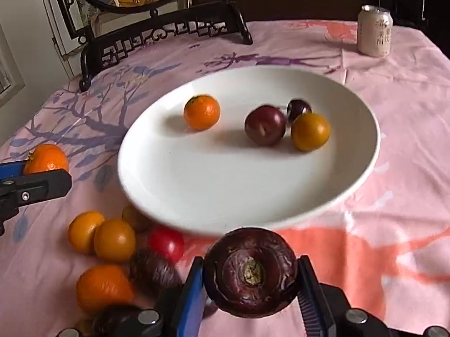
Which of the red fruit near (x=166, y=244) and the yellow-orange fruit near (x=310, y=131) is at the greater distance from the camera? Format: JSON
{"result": "yellow-orange fruit"}
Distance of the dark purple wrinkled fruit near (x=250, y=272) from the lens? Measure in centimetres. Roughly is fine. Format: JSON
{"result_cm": 11}
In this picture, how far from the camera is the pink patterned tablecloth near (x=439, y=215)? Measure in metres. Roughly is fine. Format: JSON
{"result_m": 0.20}
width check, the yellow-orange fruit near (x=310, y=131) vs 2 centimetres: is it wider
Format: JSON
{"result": true}
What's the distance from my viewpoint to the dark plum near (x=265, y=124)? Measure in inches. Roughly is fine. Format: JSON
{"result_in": 10}
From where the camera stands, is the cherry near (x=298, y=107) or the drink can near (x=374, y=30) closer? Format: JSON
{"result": "cherry"}
